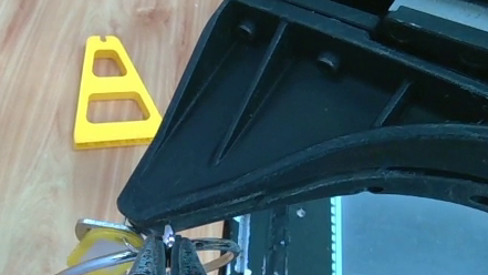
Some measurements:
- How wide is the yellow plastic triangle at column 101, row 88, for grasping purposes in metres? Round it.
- The real-world width of the yellow plastic triangle at column 101, row 88 is close to 0.07 m.
